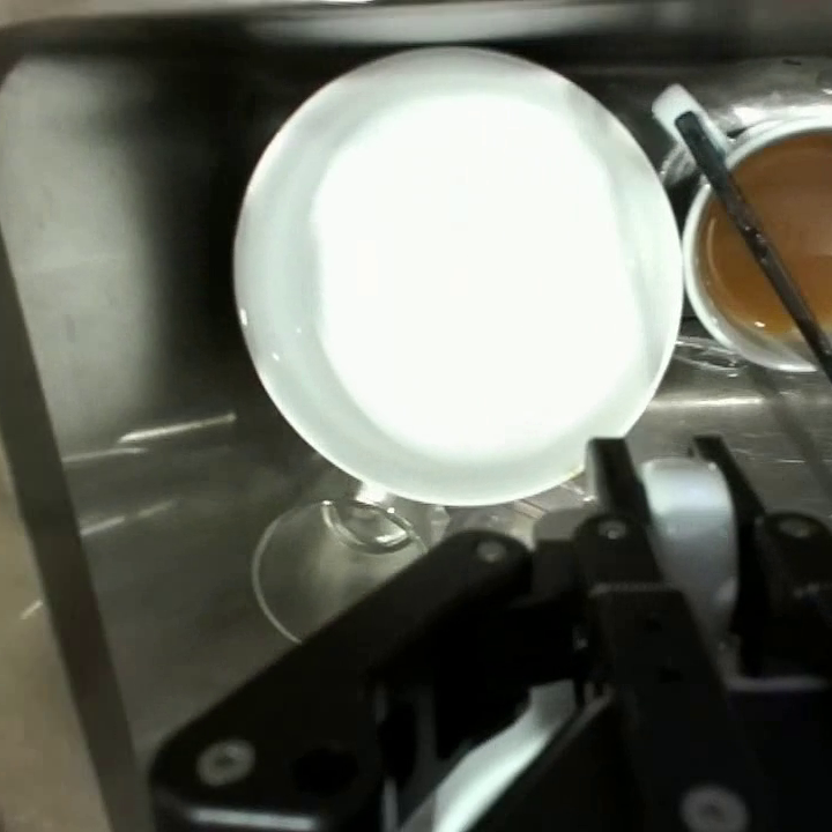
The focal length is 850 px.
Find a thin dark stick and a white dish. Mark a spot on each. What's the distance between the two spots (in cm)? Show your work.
Thin dark stick: pixel (703, 148), depth: about 27.8 cm
White dish: pixel (455, 250), depth: about 30.2 cm
Difference in the image plane: about 8.7 cm
Depth difference = 30.2 - 27.8 = 2.4 cm
Total distance = sqrt(difference in the image plane^2 + depth difference^2) = sqrt(8.7^2 + 2.4^2) = 9.0 cm
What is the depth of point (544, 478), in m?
0.314
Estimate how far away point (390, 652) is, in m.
0.099
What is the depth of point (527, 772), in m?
0.086
